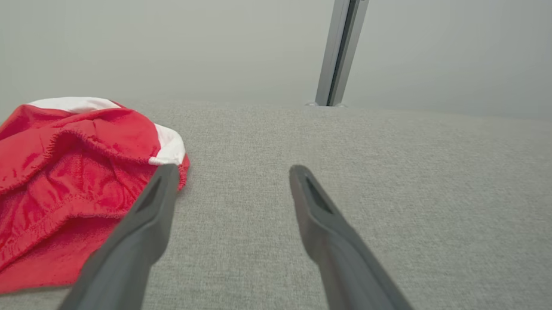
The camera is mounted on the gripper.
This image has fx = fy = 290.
From this vantage point, how far off is the point at 349,176 (inches)? Use a full sentence.
=> From the viewpoint of this photo, the point at 349,176 is 10.7 inches away.
Judge whether the point at 209,17 lies more than 50 inches away from the camera. Answer yes or no.
=> no
I want the one farther from the camera, the point at 493,167 or the point at 268,73. Use a full sentence.
=> Looking at the point at 493,167 and the point at 268,73, the one further back is the point at 268,73.
Which is farther away in this picture, the point at 15,189 or the point at 458,93? Use a full sentence.
=> In terms of distance to the camera, between the point at 15,189 and the point at 458,93 the larger belongs to the point at 458,93.
In this picture, how far from the camera is the point at 540,131 (inches)? Tell me briefly.
=> The depth of the point at 540,131 is 15.9 inches.
How far is it from the point at 209,17 over to the point at 15,189 (inches)? Use a full sentence.
=> The point at 15,189 lies at a distance from the point at 209,17 of about 20.3 inches.
